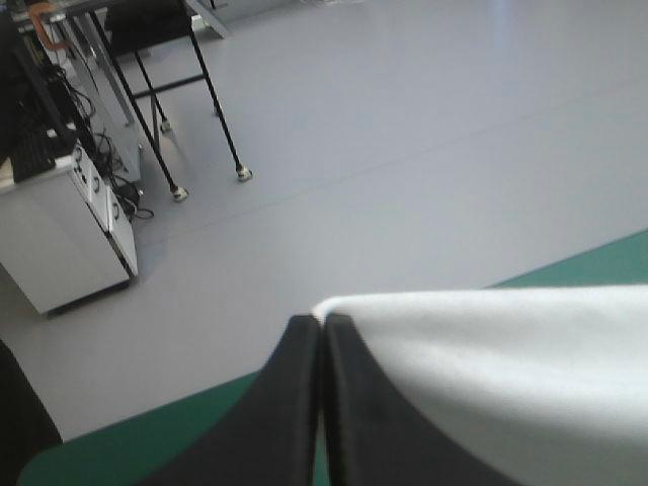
Guess how far point (48, 143) is from the lens. Measure in centimeters. Round it.
Answer: Roughly 189 cm
Looking at this photo, what's the depth of point (611, 190)? Measure in centimeters. Round it.
Answer: Roughly 184 cm
How much further from the camera does point (247, 287) appear to be than point (149, 416)? Measure in centimeters. Round it.
Answer: Roughly 126 cm
Depth to point (46, 309), please. Measure in centimeters. Round it.
Answer: Roughly 203 cm
Of point (292, 408) and point (133, 407), which one is farther from the camera?
Answer: Point (133, 407)
